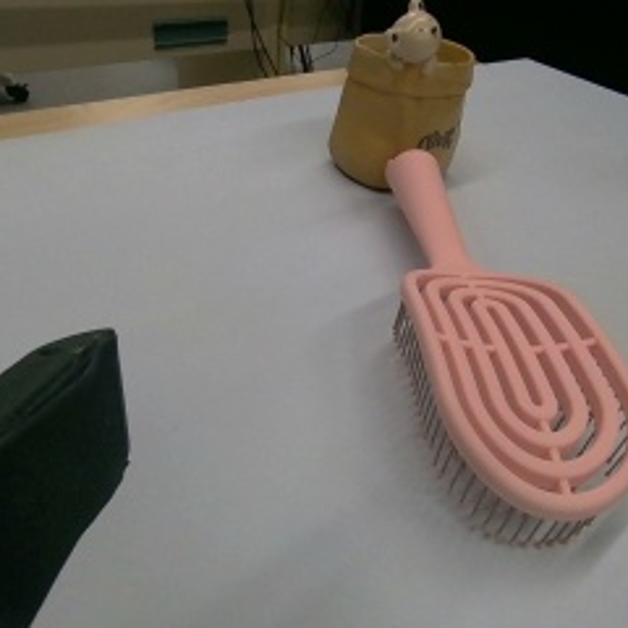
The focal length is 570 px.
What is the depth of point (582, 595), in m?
0.168
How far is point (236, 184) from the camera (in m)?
0.347
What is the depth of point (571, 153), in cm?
45.2
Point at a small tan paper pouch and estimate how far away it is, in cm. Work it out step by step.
Pixel: (401, 108)
Edges: (341, 98), (458, 125)
Span in the image = √((458 − 341)² + (125 − 98)²) = 120 px
True span ≈ 7.4 cm
Depth = focal length × true span / span in the image = 570 × 7.4 / 120 = 35.1 cm
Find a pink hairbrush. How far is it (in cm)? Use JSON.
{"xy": [514, 380], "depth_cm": 19.1}
